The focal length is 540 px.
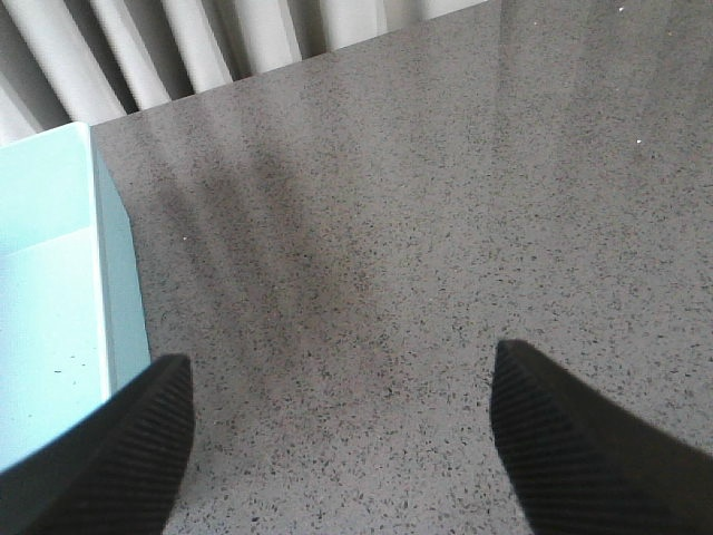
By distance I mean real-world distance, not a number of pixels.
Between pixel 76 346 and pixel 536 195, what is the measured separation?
0.39m

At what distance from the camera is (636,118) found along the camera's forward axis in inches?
20.53

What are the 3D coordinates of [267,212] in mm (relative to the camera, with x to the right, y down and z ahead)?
(-83, -28, 505)

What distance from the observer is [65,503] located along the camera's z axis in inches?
2.67

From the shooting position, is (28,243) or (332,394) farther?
(28,243)

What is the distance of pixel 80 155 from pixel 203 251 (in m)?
0.14

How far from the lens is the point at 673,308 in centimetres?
37.0

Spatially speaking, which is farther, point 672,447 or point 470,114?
point 470,114

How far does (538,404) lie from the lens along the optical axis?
0.09m

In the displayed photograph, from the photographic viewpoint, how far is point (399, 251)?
17.52 inches

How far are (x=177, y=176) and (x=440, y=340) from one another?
1.100 ft

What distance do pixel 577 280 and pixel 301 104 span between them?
370mm

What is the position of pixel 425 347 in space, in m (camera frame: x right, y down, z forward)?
(0.047, 0.072, 0.378)

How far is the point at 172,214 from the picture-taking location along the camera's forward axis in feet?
1.72

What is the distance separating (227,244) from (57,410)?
178 mm

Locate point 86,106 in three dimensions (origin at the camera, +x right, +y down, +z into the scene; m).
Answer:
(-0.333, -0.167, 0.677)

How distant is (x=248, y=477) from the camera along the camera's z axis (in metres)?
0.33

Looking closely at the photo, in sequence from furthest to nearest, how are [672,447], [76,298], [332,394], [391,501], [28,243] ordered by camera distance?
[28,243]
[76,298]
[332,394]
[391,501]
[672,447]

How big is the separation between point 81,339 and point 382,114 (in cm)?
35.9

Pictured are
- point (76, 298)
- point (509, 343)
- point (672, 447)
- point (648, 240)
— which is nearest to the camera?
point (672, 447)

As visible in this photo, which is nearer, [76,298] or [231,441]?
[231,441]

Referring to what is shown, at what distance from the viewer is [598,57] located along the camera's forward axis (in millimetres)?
604

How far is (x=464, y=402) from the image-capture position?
346 millimetres
